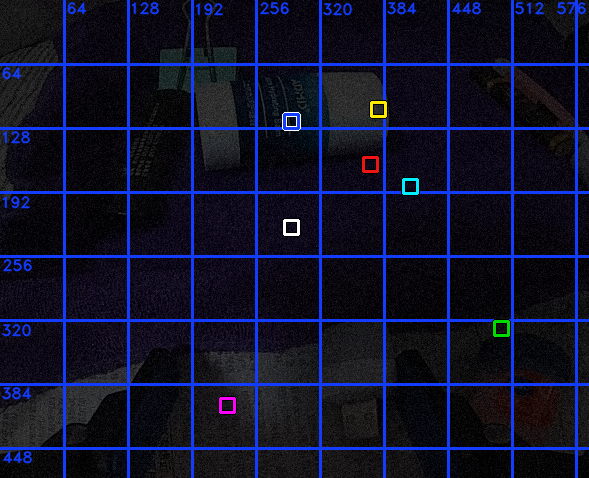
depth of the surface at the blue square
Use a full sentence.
The estimated depth of the surface at the blue square from the camera is 143 millimetres.
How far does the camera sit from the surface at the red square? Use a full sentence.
The surface at the red square has a depth from the camera of 172 millimetres.
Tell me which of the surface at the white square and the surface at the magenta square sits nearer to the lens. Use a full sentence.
Between the surface at the magenta square and the surface at the white square, the nearer to the camera turns out to be the surface at the magenta square.
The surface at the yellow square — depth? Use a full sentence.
From where the picture was taken, the surface at the yellow square is about 149 millimetres away.
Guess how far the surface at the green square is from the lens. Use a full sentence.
From the look of it, the surface at the green square is 136 millimetres from the camera.
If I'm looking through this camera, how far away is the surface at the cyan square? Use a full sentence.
The surface at the cyan square is at a depth of 166 millimetres.
